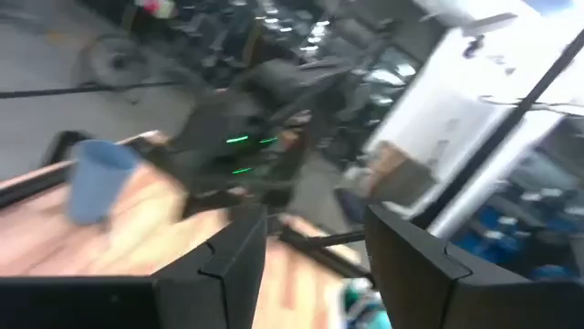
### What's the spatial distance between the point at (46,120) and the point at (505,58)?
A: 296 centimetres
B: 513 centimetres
B

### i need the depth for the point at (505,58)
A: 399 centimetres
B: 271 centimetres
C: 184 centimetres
A

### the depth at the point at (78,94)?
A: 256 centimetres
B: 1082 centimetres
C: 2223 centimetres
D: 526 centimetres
A

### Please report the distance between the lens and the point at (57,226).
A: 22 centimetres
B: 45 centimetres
B

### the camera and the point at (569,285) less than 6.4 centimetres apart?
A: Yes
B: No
A

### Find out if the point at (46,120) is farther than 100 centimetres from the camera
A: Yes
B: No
A

